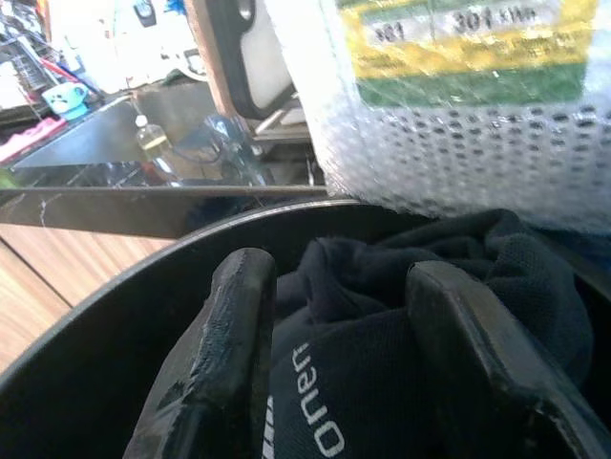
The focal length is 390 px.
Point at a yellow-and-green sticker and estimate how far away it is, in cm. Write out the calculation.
Position in the image: (425, 53)
Edges: (350, 53), (586, 53)
Span in pixels = 586 - 350 = 236 px
Actual span ≈ 8.3 cm
Distance from the camera = focal length * actual span / span in pixels = 390 * 8.3 / 236 = 13.7 cm
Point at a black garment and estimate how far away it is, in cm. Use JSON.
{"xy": [350, 397], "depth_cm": 10.2}
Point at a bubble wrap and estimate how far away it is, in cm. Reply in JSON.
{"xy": [449, 160], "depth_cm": 18.0}
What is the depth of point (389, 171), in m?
0.204
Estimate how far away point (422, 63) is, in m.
0.152
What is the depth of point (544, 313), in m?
0.105
